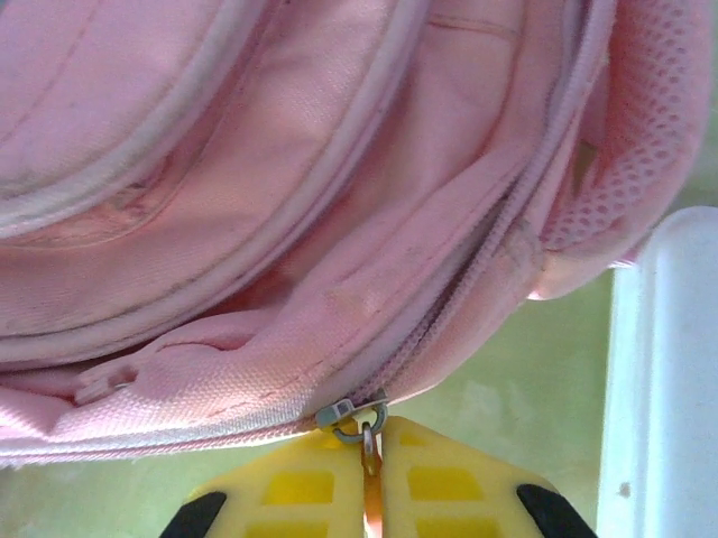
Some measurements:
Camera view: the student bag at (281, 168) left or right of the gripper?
Left.
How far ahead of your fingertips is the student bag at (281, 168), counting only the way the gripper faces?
0.036 metres more.
